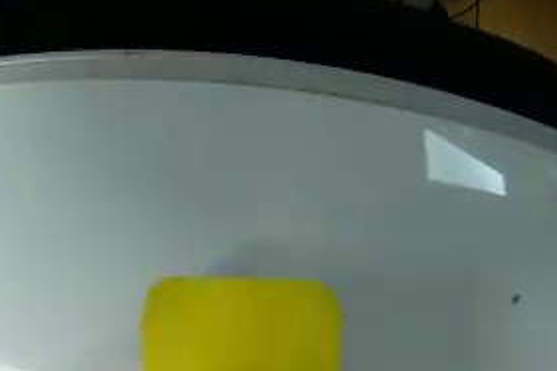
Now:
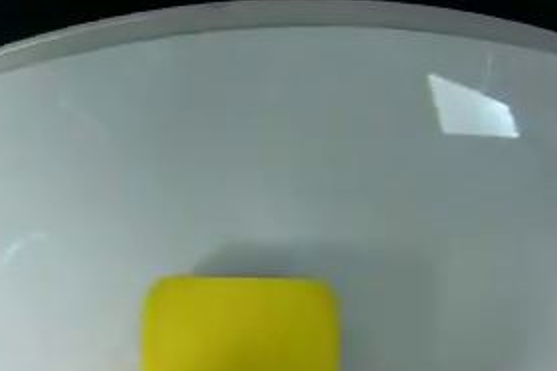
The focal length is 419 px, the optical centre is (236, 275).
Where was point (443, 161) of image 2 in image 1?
[319, 228]
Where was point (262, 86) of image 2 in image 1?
[170, 143]
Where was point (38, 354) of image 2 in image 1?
out of view
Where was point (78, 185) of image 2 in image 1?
[12, 209]
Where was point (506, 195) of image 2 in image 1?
[380, 265]
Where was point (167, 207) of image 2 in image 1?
[74, 239]
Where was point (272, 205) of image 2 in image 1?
[155, 250]
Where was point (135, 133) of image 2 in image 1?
[61, 173]
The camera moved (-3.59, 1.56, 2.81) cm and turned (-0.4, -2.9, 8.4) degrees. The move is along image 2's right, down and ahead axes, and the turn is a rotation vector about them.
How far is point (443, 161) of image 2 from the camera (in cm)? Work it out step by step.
Match in image 1: (319, 228)
Lens distortion: too large to triangulate
Estimated depth ≈ 13.3 cm
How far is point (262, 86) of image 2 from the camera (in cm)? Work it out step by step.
Match in image 1: (170, 143)
Lens distortion: too large to triangulate
Estimated depth ≈ 13.7 cm
